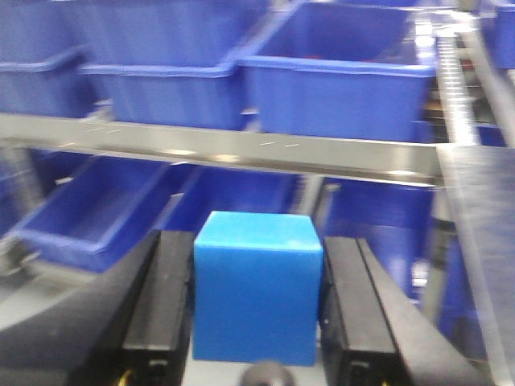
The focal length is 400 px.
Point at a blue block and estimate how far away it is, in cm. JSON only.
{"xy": [257, 285], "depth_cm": 10.8}
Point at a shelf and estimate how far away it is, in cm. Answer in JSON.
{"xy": [242, 152], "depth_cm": 90.4}
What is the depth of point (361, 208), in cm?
132.1
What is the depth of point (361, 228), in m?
1.33
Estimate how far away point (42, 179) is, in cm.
138.9
